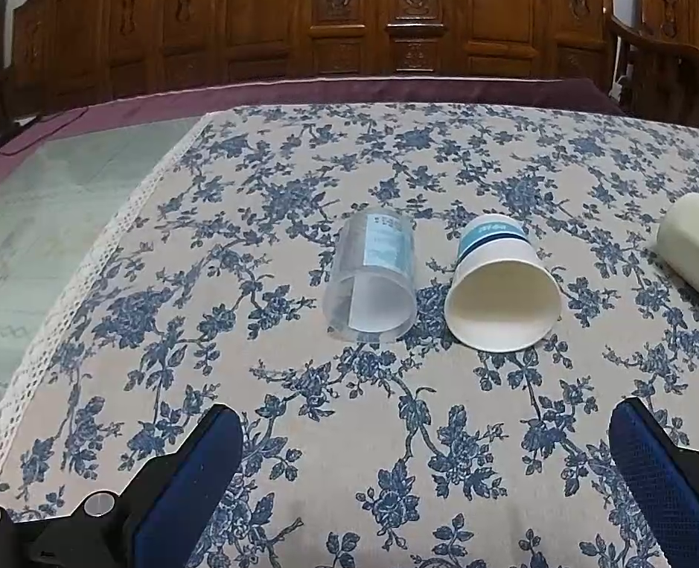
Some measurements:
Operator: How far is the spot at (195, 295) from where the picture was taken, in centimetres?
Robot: 35 cm
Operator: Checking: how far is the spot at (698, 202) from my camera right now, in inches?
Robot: 11 in
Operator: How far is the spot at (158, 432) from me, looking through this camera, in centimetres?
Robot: 25 cm
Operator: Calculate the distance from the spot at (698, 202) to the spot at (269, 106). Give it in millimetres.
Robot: 597 mm
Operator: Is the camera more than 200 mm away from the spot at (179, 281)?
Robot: Yes
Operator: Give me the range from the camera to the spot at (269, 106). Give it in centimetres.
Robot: 67 cm
